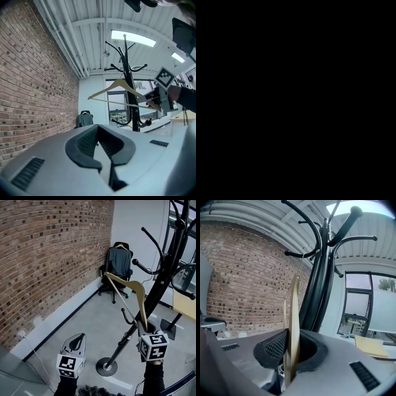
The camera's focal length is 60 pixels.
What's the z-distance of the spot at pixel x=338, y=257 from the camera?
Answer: 1.53 meters
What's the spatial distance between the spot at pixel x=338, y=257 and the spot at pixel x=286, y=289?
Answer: 2.09 meters
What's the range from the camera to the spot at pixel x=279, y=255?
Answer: 1.09 meters
